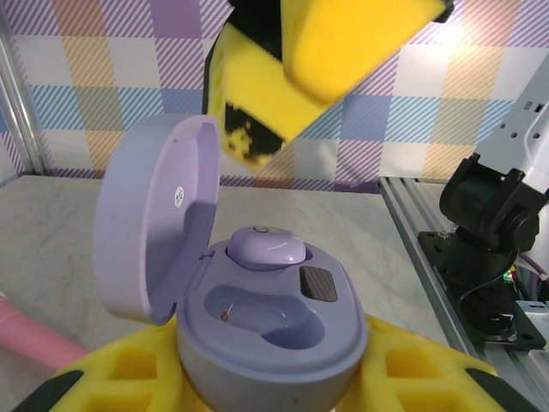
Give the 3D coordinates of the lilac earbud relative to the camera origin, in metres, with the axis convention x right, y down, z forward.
[-0.002, 0.011, 0.084]
